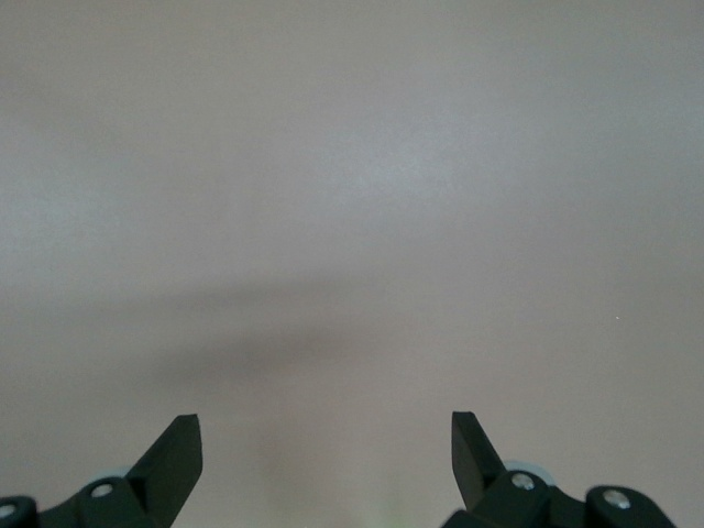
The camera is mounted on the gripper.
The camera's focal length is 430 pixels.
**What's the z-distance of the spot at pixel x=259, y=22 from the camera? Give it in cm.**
59.1

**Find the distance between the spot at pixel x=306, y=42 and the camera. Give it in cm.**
59.5

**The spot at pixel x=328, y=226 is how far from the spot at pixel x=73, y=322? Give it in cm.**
41.6

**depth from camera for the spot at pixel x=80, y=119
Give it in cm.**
60.9

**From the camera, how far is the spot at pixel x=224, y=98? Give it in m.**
0.603

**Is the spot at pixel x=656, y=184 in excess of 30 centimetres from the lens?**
yes

